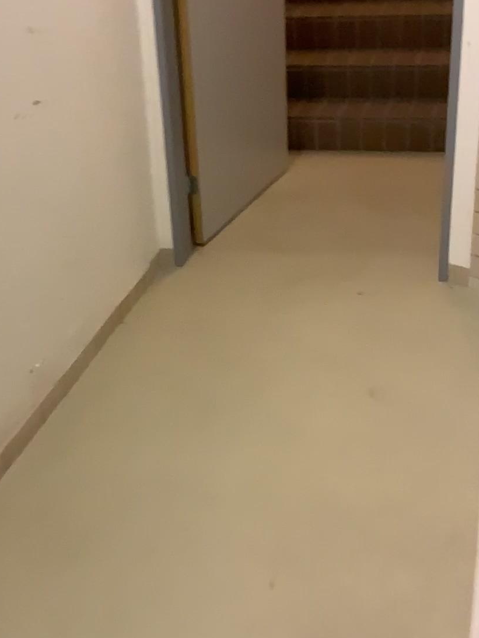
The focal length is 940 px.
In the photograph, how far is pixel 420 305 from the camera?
303 centimetres

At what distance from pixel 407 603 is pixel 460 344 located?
1072 millimetres

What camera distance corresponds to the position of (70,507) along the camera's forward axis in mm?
2218

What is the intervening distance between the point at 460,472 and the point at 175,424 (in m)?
0.73

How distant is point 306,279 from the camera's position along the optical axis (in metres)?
3.23

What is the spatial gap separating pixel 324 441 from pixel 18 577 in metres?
0.83

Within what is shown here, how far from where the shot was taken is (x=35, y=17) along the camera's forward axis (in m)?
2.35

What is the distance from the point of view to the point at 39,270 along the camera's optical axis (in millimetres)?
2507

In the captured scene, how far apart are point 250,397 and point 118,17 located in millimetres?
1285

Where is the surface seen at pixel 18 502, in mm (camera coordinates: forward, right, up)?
(2243, -532, -441)

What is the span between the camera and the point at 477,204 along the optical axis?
120 inches

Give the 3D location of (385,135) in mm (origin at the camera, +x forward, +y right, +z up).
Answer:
(4365, 677, 854)

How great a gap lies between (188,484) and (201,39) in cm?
180

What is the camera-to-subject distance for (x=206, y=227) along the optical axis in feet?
11.9

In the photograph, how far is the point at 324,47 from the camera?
15.5 feet

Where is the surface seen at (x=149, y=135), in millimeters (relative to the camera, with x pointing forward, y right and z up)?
(3226, -313, 639)

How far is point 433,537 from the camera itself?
2.05m
